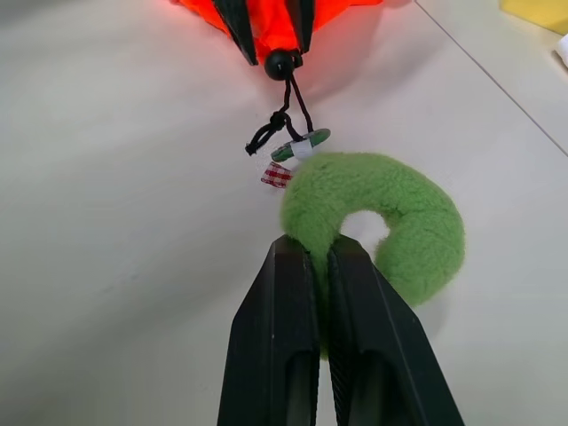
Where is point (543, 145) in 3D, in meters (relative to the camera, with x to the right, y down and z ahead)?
(0.184, -0.047, 0.243)

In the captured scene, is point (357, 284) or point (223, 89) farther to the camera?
point (223, 89)

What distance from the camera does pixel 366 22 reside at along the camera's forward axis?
257mm

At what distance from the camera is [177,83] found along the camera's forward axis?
19.3 centimetres

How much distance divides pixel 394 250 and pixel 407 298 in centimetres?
1.3

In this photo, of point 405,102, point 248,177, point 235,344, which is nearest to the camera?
point 235,344

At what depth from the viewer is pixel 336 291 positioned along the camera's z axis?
70mm

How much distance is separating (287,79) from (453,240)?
0.127 metres

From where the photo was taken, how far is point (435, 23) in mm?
275

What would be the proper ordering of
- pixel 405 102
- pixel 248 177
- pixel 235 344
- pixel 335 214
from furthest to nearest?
pixel 405 102, pixel 248 177, pixel 335 214, pixel 235 344

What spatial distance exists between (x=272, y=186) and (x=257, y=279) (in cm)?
10.6

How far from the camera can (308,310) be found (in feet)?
0.212

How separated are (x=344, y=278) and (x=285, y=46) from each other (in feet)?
0.477

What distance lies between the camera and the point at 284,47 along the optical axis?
177mm

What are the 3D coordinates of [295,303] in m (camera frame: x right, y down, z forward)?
(0.003, 0.017, 0.066)

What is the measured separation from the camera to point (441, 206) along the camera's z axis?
9.3 centimetres

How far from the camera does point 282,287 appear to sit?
0.068 meters

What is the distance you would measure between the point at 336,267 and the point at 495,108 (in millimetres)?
242

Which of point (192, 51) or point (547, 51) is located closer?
point (192, 51)

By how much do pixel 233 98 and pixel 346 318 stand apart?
160mm

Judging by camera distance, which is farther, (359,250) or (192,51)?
(192,51)

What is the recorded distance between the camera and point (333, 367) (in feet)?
0.241

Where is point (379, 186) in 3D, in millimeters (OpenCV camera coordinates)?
(25, -7, 90)
